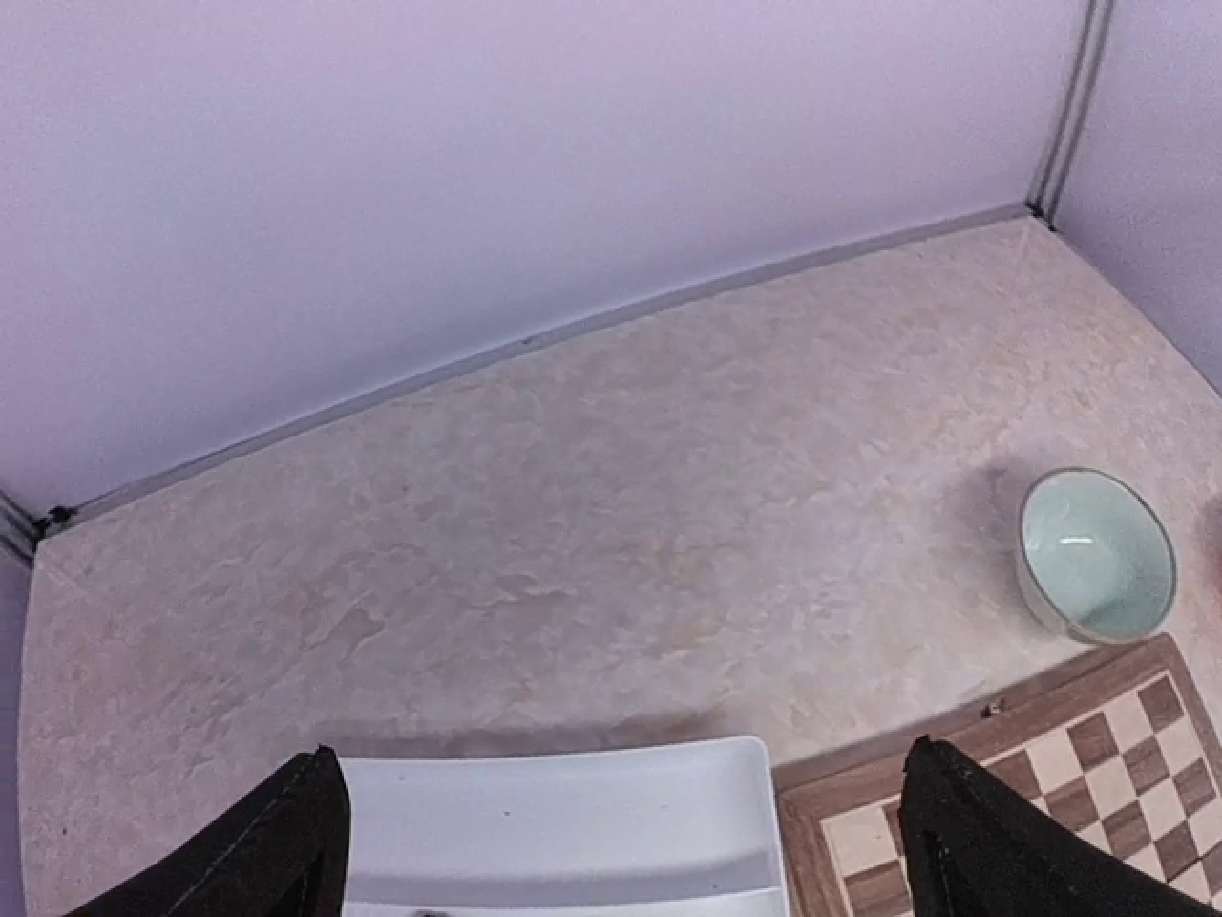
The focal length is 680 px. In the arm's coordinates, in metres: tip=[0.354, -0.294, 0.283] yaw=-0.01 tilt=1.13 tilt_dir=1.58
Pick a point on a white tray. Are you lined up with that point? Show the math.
White tray: pixel (663, 830)
Spot straight below the gripper: (648, 879)
Offset right in the picture ≈ 0.010 m
Offset up in the picture ≈ 0.027 m
Picture right, in the arm's axes = (cos(yaw), sin(yaw)) = (cos(-0.01), sin(-0.01)) = (1.000, -0.010)
Picture up, in the arm's axes = (-sin(yaw), cos(yaw)) = (0.010, 1.000)
Move = offset right × picture right + offset up × picture up = 0.010 × (1.000, -0.010) + 0.027 × (0.010, 1.000) = (0.010, 0.027) m
New position = tip + move = (0.354, -0.294) + (0.010, 0.027) = (0.364, -0.267) m
Distance to move = √(0.010² + 0.027²) = 0.029 m
Lined up (within 0.02 m)? 0.029 ≥ 0.02, so no
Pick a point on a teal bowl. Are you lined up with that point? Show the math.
Teal bowl: pixel (1096, 558)
Spot straight below the gripper: (648, 879)
Offset right in the picture ≈ 0.303 m
Offset up in the picture ≈ 0.150 m
Picture right, in the arm's axes = (cos(yaw), sin(yaw)) = (cos(-0.01), sin(-0.01)) = (1.000, -0.010)
Picture up, in the arm's axes = (-sin(yaw), cos(yaw)) = (0.010, 1.000)
Move = offset right × picture right + offset up × picture up = 0.303 × (1.000, -0.010) + 0.150 × (0.010, 1.000) = (0.304, 0.147) m
New position = tip + move = (0.354, -0.294) + (0.304, 0.147) = (0.658, -0.147) m
Distance to move = √(0.304² + 0.147²) = 0.338 m
Lined up (within 0.02 m)? 0.338 ≥ 0.02, so no
